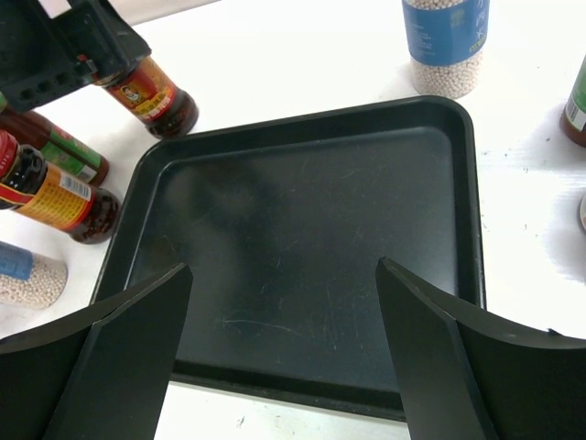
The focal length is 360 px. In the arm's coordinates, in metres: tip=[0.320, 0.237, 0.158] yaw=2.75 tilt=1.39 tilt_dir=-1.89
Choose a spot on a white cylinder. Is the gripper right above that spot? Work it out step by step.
White cylinder: at (27, 276)
Spot straight below the gripper: (363, 332)
Gap right in the picture ~ -0.338 m
Gap up in the picture ~ 0.081 m
Picture right, in the arm's axes = (cos(yaw), sin(yaw)) = (cos(2.75), sin(2.75)) = (-0.924, 0.382)
Picture up, in the arm's axes = (-sin(yaw), cos(yaw)) = (-0.382, -0.924)
Move = gap right * picture right + gap up * picture up = -0.338 * (-0.924, 0.382) + 0.081 * (-0.382, -0.924) = (0.281, -0.204) m
New position = tip + move = (0.320, 0.237) + (0.281, -0.204) = (0.601, 0.033) m
Length of the move = sqrt(0.281**2 + (-0.204)**2) = 0.347 m
Lined up (within 0.02 m)? 0.347 >= 0.02, so no
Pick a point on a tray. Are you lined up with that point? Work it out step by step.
Tray: at (302, 211)
Spot straight below the gripper: (363, 332)
Gap right in the picture ~ -0.042 m
Gap up in the picture ~ 0.109 m
Picture right, in the arm's axes = (cos(yaw), sin(yaw)) = (cos(2.75), sin(2.75)) = (-0.924, 0.382)
Picture up, in the arm's axes = (-sin(yaw), cos(yaw)) = (-0.382, -0.924)
Move = gap right * picture right + gap up * picture up = -0.042 * (-0.924, 0.382) + 0.109 * (-0.382, -0.924) = (-0.003, -0.117) m
New position = tip + move = (0.320, 0.237) + (-0.003, -0.117) = (0.317, 0.120) m
Length of the move = sqrt((-0.003)**2 + (-0.117)**2) = 0.117 m
Lined up (within 0.02 m)? 0.117 >= 0.02, so no
